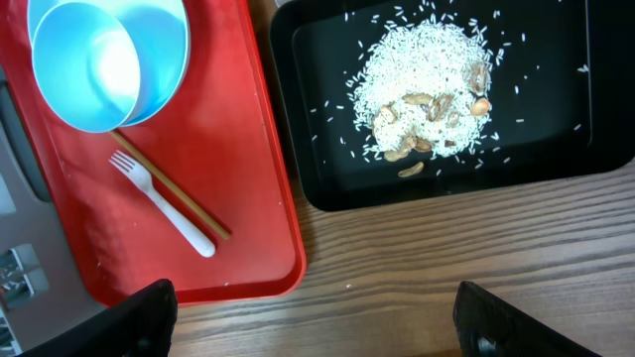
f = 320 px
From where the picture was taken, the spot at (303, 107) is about 320 millimetres away.
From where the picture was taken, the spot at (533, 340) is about 62 millimetres away.
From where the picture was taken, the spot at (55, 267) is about 382 millimetres away.
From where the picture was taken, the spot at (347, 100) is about 312 millimetres away.
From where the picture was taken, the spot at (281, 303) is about 377 millimetres away.
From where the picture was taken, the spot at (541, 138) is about 288 millimetres away.
